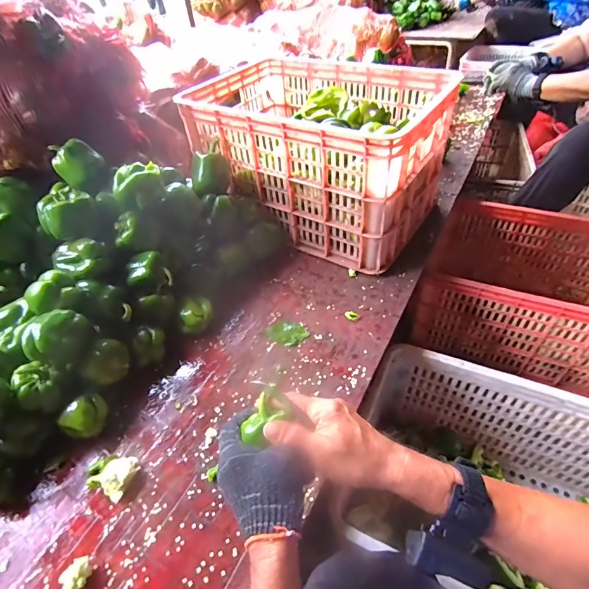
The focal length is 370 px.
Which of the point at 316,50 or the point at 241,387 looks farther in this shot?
the point at 316,50

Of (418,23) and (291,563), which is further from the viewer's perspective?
(418,23)

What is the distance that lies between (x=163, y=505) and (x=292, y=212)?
0.553 meters

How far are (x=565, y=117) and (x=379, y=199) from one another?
3.477 ft

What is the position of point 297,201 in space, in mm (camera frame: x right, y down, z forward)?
(7, -187, 745)

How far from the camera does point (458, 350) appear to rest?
96.8cm

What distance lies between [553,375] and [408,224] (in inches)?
20.46

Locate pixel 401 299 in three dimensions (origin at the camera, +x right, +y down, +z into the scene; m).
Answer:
(0.204, 0.009, 0.708)

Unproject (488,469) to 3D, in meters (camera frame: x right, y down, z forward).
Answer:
(0.402, 0.362, 0.767)

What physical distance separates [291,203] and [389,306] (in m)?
0.282

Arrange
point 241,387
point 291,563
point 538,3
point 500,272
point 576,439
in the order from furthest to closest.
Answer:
point 538,3 > point 500,272 > point 576,439 > point 241,387 > point 291,563

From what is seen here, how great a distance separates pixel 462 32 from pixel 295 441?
8.528 feet

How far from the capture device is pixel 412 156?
0.660 m

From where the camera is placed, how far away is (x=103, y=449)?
54.6cm

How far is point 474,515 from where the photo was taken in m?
0.327

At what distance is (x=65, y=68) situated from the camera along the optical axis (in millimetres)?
640

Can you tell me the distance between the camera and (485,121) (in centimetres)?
120.7

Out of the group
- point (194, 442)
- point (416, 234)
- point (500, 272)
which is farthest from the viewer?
point (500, 272)

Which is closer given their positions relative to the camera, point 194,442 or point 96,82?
point 194,442

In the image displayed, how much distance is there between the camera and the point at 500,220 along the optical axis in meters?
1.011

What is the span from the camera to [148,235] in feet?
2.080

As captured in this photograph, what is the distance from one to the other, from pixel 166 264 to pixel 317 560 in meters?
0.598

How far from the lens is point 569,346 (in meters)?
0.820
